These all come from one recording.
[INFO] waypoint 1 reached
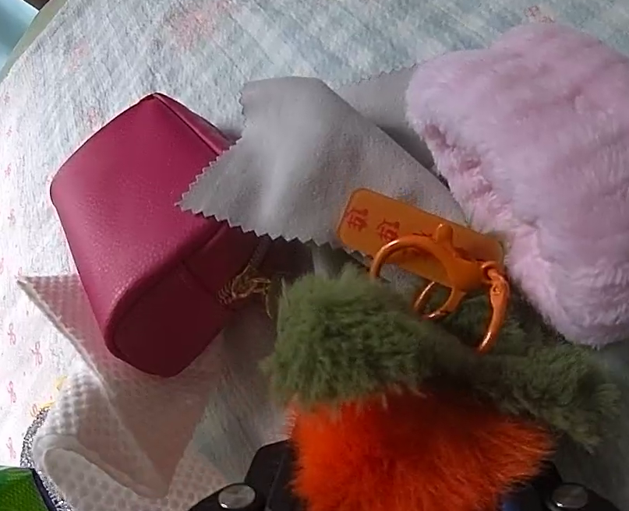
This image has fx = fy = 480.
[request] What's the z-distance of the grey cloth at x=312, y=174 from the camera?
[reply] roughly 13.0 centimetres
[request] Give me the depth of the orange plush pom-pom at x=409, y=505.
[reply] roughly 7.5 centimetres
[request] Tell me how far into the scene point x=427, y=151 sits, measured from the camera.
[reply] roughly 14.3 centimetres
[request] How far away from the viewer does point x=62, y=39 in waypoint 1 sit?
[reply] roughly 36.5 centimetres
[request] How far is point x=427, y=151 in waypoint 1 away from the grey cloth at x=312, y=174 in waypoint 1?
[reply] roughly 3.9 centimetres
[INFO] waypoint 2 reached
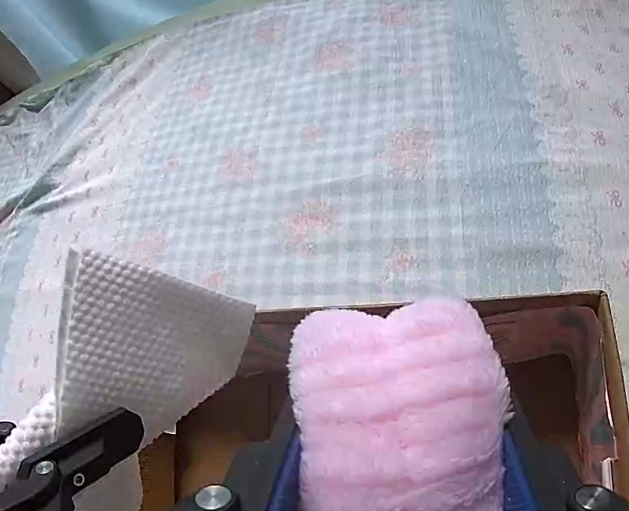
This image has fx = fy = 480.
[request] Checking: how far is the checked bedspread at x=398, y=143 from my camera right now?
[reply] roughly 41.3 centimetres
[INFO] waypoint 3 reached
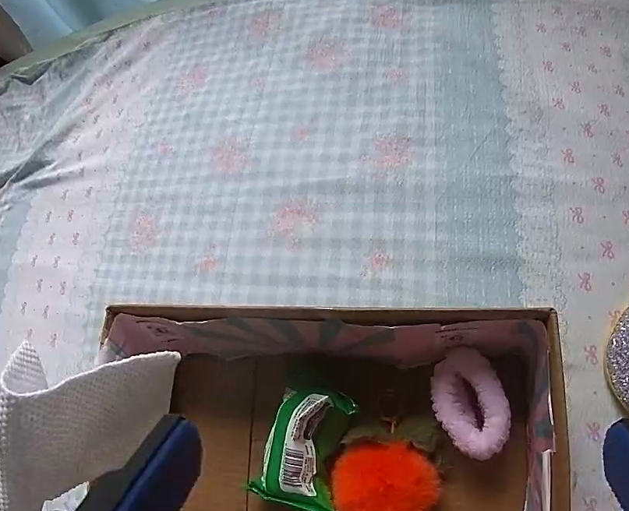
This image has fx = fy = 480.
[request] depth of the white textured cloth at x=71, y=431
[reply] roughly 22.2 centimetres
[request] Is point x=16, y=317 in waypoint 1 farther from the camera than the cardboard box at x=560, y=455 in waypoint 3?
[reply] yep
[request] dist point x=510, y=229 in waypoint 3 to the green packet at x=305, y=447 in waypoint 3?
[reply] roughly 24.3 centimetres
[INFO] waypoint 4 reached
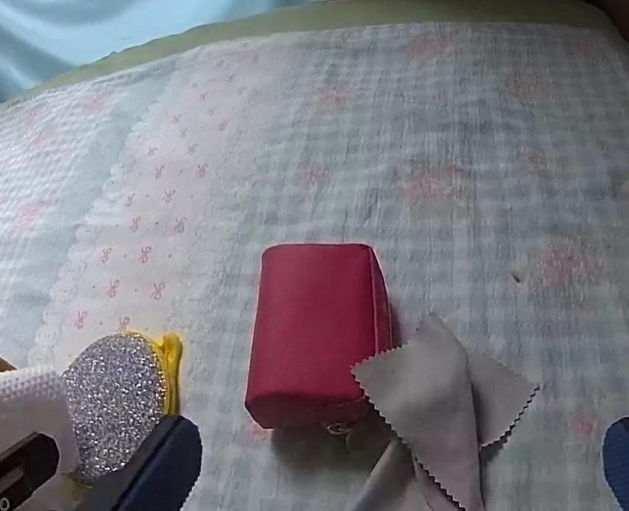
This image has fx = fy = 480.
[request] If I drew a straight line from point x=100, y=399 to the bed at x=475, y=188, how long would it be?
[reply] roughly 29.1 centimetres
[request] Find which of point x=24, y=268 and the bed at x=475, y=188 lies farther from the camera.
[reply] point x=24, y=268
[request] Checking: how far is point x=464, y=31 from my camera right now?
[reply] roughly 45.0 centimetres
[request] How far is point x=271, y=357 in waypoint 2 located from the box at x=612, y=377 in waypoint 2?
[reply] roughly 21.4 centimetres
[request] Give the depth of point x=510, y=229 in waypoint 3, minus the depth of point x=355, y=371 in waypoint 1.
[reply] 29.7 centimetres
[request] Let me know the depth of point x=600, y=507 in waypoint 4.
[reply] roughly 17.2 centimetres
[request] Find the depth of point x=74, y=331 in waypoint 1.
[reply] roughly 13.9 centimetres
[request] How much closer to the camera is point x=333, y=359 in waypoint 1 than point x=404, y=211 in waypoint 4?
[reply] 23.8 centimetres
